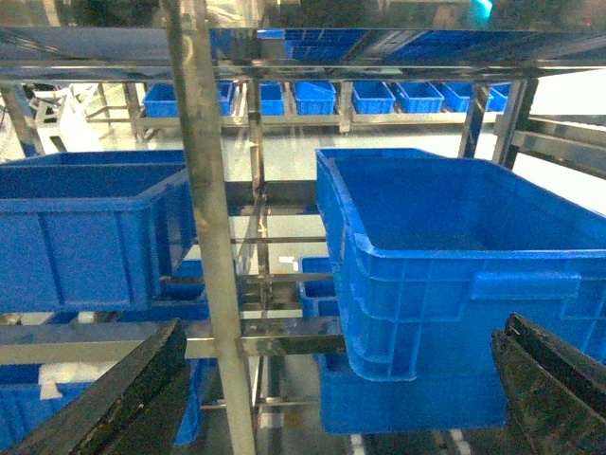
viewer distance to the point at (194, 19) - 12.9 inches
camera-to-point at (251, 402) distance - 23.9 inches
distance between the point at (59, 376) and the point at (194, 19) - 29.0 inches
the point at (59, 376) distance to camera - 29.3 inches
